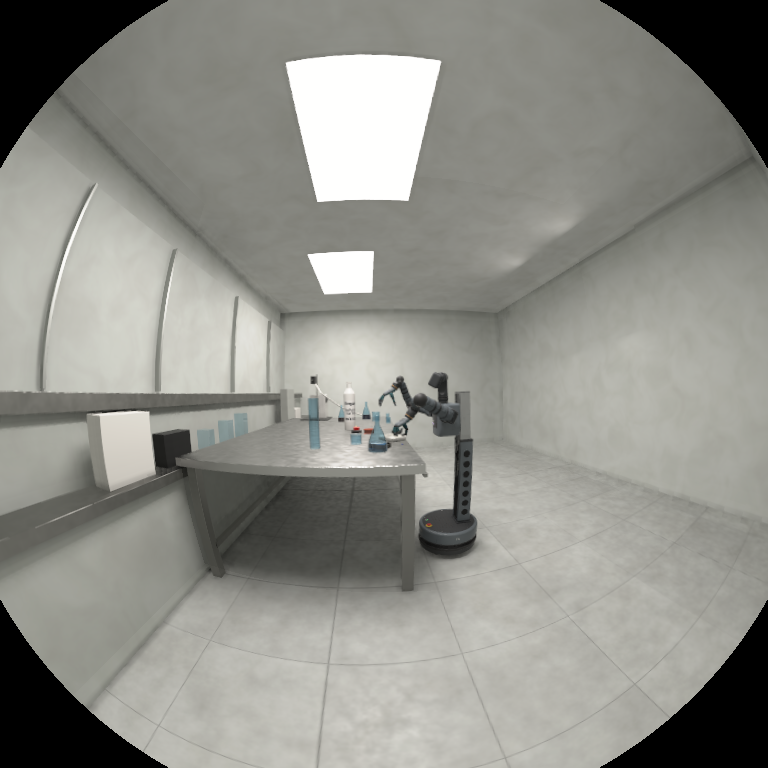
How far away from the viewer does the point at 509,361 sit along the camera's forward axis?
5.34 metres

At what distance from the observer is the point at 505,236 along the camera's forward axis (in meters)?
2.59

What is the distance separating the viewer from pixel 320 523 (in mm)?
2168

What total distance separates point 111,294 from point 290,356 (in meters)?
4.40

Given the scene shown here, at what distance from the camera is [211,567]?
1172 mm

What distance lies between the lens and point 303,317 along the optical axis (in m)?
5.48

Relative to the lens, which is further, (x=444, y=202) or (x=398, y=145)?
(x=444, y=202)

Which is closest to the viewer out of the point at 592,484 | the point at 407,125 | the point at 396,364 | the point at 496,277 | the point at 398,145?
the point at 407,125

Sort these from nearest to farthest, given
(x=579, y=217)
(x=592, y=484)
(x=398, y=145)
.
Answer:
(x=398, y=145) → (x=579, y=217) → (x=592, y=484)

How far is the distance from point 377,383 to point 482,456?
2.57m

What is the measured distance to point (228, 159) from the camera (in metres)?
1.26

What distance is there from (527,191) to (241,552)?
3.90 metres

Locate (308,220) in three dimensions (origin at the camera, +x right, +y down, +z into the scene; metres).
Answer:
(-0.788, -1.706, 2.331)

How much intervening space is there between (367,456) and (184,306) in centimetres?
223.1

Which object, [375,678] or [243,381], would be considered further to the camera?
[243,381]

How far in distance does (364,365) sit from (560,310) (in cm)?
390.8

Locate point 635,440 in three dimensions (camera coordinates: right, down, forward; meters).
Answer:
(2.965, 0.666, 2.076)

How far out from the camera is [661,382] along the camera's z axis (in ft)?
5.64

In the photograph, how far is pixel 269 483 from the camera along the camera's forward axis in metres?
2.65

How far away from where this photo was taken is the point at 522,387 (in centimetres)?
484.1

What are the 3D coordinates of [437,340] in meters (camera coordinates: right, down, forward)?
(1.164, -0.946, 5.642)

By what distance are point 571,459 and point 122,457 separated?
16.061 ft
